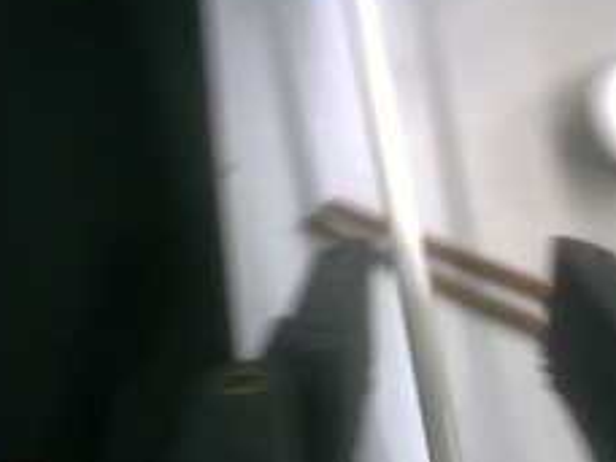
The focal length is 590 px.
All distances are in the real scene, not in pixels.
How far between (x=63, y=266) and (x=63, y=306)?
1.3cm

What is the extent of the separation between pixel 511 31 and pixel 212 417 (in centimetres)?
16.9

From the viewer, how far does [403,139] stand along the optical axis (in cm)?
18.0

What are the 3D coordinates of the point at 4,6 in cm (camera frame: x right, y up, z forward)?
(-9.6, 7.2, 20.8)

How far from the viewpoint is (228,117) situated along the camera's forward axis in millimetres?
183

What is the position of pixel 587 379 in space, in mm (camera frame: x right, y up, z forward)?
(41, -22, 81)

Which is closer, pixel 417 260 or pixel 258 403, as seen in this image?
pixel 258 403

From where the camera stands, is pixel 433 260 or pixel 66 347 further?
pixel 66 347

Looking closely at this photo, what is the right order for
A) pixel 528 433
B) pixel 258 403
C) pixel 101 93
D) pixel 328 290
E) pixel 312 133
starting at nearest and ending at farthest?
pixel 258 403 → pixel 328 290 → pixel 528 433 → pixel 312 133 → pixel 101 93

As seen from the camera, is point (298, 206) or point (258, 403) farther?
point (298, 206)

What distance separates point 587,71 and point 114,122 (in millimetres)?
155

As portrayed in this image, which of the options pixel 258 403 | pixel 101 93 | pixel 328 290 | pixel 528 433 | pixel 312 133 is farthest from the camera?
pixel 101 93

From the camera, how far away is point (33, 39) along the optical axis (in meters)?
0.206

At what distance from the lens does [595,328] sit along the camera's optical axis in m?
0.078

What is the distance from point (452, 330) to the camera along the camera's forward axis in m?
0.165

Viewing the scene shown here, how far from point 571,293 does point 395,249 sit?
0.080 m

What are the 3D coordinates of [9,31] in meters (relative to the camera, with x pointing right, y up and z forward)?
(-0.093, 0.064, 0.206)

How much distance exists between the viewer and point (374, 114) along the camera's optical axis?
0.181m

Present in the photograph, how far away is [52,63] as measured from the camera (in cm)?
20.5

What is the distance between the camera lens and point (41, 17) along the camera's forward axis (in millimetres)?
208

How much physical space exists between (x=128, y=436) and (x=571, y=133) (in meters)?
0.169

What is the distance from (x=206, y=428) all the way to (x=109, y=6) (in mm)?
182

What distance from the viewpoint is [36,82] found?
0.668 ft
